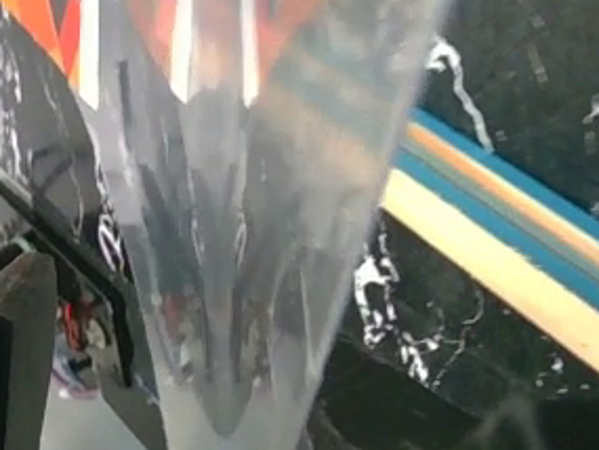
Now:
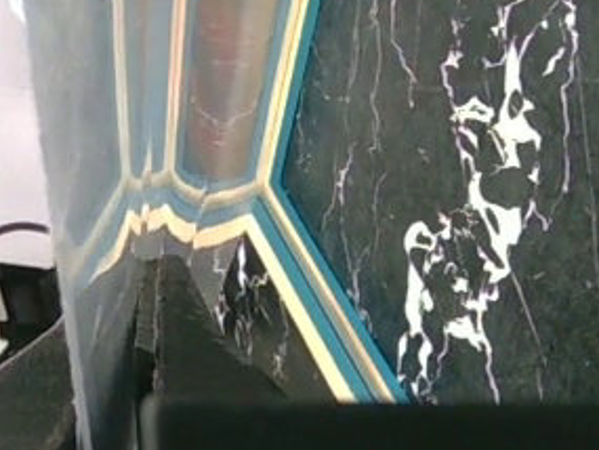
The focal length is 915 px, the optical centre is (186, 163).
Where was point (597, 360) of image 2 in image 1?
out of view
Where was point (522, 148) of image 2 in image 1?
out of view
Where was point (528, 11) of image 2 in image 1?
out of view
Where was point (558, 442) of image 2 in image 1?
on the gripper
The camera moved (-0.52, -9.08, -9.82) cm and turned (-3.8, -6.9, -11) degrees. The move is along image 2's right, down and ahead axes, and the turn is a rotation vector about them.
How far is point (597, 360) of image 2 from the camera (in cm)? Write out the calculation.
In image 1: out of view, so can't triangulate
Depth by eye ≈ 26.9 cm
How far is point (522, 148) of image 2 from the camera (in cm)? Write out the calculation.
In image 1: out of view, so can't triangulate
Depth by eye ≈ 28.4 cm
